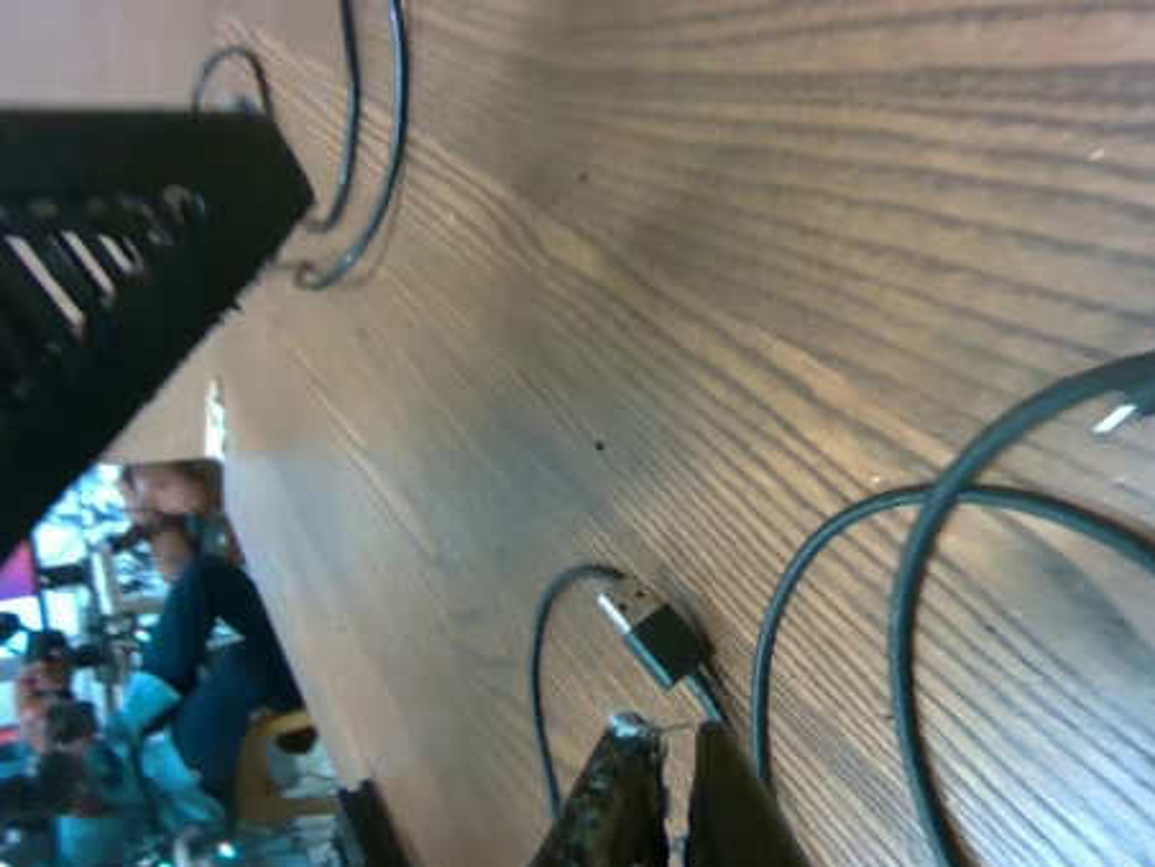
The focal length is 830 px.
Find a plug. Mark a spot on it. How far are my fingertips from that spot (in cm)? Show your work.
Where the fingertips would meet: pixel (686, 760), depth ≈ 9.5 cm
Plug: pixel (670, 648), depth ≈ 21.3 cm
Forward = object depth − fingertip depth = 21.3 − 9.5 = 11.8 cm
Right of the fingertips ≈ -0.4 cm
Down from the fingertips ≈ 1.4 cm
Distance = √(forward² + right² + down²) = √(11.8² + (-0.4)² + 1.4²) = 11.9 cm
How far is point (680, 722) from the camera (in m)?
0.232
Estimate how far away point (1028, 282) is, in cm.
14.0
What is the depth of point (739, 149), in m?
0.191
